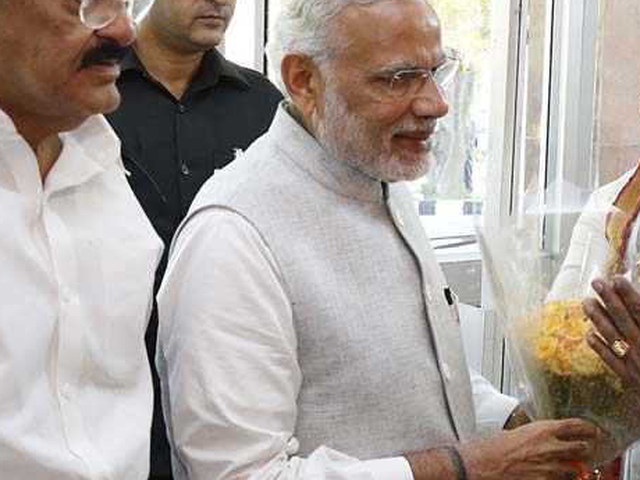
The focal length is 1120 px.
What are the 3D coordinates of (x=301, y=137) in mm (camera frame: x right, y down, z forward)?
(-29, -163, 1774)

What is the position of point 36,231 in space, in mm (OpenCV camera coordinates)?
(-331, -10, 1338)

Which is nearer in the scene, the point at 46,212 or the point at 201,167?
the point at 46,212

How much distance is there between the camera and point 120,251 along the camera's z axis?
56.6 inches

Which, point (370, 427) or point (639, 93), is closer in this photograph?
point (370, 427)

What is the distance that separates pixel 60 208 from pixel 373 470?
58cm

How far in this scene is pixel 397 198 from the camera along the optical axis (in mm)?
1864

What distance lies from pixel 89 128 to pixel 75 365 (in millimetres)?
341

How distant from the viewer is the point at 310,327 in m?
1.63

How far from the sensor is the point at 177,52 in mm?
2532

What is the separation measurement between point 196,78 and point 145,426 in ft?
4.21

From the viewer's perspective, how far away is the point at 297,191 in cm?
172

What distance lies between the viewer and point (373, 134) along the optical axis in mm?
1742

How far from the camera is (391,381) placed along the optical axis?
5.49ft

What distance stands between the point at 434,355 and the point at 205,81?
42.2 inches

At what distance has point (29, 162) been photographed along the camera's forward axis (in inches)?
53.0

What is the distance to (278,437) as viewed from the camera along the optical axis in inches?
61.4

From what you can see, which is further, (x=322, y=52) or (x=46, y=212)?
(x=322, y=52)

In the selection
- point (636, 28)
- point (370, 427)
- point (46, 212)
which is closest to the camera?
point (46, 212)

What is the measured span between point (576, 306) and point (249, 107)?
44.8 inches

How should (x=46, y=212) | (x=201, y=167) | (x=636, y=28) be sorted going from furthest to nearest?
(x=636, y=28) → (x=201, y=167) → (x=46, y=212)

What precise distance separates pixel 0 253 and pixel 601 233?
1.14 m

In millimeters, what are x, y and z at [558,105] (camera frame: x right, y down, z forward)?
(709, -401, 3297)
